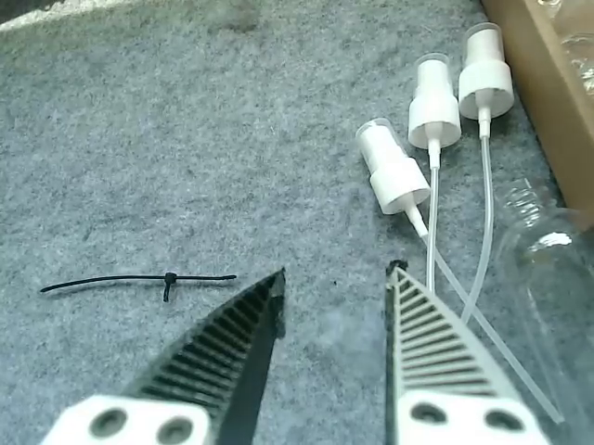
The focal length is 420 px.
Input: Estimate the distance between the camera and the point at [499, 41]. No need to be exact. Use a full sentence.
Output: From the lens, the point at [499, 41] is about 8 inches away.
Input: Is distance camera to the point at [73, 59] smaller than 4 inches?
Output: Nope.
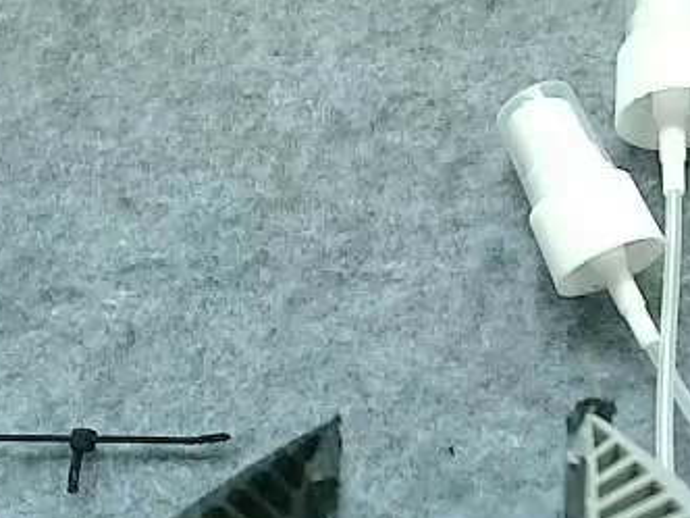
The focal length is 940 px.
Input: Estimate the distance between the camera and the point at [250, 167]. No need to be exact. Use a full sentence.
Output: From the lens, the point at [250, 167] is about 9 inches away.
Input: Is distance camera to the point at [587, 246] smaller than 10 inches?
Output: Yep.
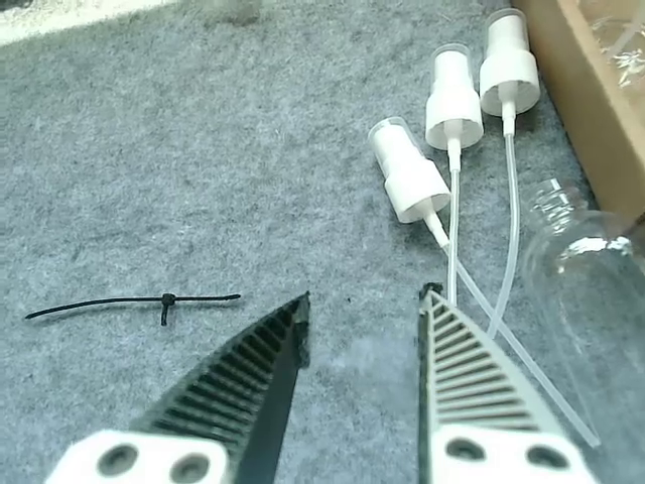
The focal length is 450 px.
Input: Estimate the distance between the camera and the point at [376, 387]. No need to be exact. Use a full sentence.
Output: From the lens, the point at [376, 387] is about 7 inches away.
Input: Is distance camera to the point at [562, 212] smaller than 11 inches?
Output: Yep.
